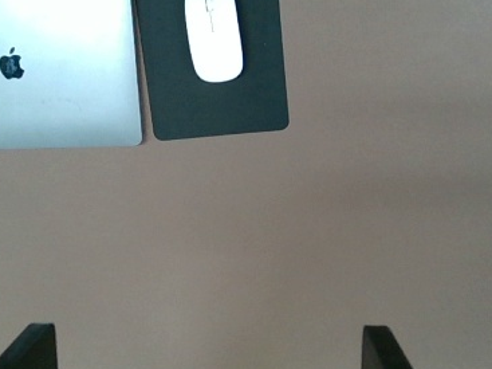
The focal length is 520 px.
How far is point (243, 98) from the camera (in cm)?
61.4
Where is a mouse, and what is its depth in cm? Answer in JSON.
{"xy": [213, 30], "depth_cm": 58.6}
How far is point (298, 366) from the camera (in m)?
0.692
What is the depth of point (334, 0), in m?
0.584
